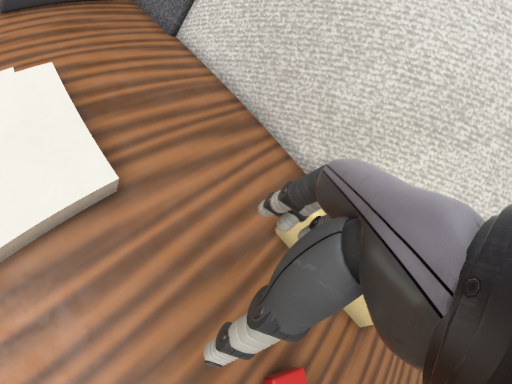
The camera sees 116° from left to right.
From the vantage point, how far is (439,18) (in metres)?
0.282

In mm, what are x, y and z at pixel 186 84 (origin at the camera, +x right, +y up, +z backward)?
(-152, 235, -504)

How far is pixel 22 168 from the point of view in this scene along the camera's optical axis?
20.6 cm

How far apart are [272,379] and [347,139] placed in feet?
1.476

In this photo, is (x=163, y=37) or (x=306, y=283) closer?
(x=306, y=283)

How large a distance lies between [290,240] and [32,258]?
1.258 ft

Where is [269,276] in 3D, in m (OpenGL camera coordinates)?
(0.021, -0.131, -0.377)

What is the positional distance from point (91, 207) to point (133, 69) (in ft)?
1.051

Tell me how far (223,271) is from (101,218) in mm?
180

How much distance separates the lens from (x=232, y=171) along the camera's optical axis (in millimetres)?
448

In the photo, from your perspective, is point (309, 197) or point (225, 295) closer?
point (309, 197)

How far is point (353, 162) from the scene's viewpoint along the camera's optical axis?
107 mm

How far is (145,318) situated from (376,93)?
51.6cm

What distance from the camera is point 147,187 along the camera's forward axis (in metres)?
0.336

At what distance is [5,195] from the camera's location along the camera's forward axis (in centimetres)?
18.1

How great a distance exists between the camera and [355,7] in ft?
1.164

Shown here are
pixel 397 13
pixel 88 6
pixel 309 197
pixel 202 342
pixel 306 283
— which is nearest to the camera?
pixel 306 283

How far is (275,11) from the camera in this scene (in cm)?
43.5

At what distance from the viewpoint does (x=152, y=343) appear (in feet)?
0.771

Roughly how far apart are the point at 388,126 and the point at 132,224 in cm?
46.8

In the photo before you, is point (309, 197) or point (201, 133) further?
point (201, 133)

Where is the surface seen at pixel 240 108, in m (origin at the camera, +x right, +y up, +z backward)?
(-0.036, 0.196, -0.568)

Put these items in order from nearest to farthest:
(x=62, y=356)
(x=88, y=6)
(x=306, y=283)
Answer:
(x=306, y=283)
(x=62, y=356)
(x=88, y=6)
